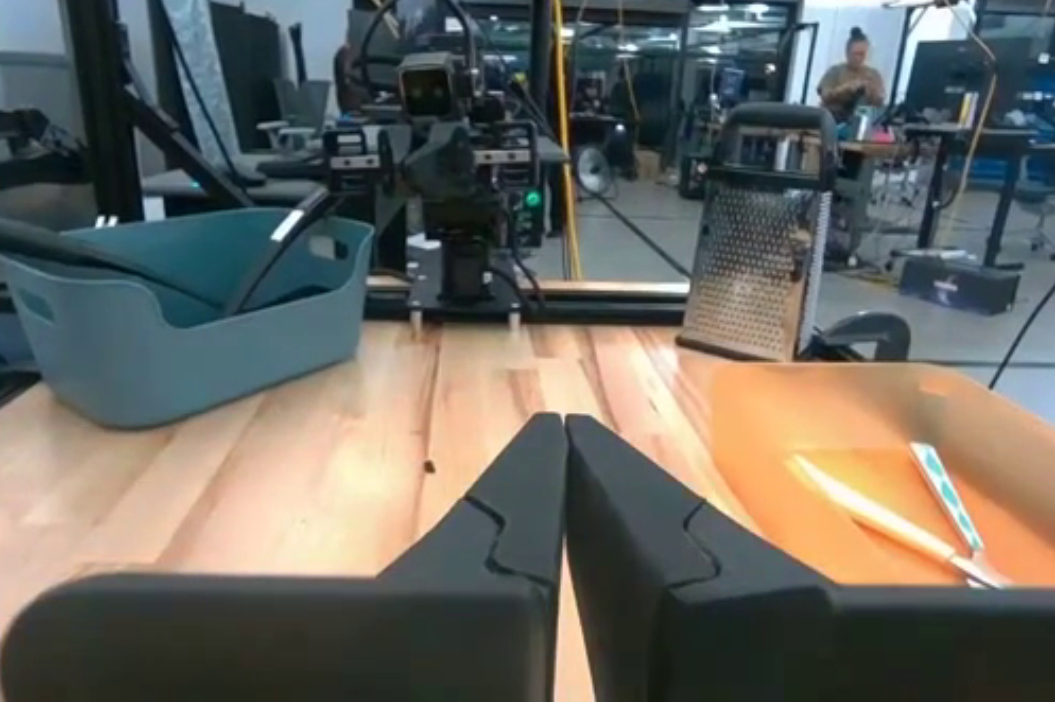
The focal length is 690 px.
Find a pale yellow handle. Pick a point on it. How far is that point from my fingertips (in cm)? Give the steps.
Where the fingertips would meet: at (571, 442), depth ≈ 10.9 cm
Pale yellow handle: at (873, 514), depth ≈ 42.7 cm
Ahead = object depth − fingertip depth = 42.7 − 10.9 = 31.8 cm
Right of the fingertips ≈ 22.0 cm
Down from the fingertips ≈ 10.0 cm
Distance = √(ahead² + right² + down²) = √(31.8² + 22.0² + 10.0²) = 39.9 cm
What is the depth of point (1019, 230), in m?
5.376
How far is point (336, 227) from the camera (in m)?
0.689
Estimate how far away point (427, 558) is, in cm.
6.2
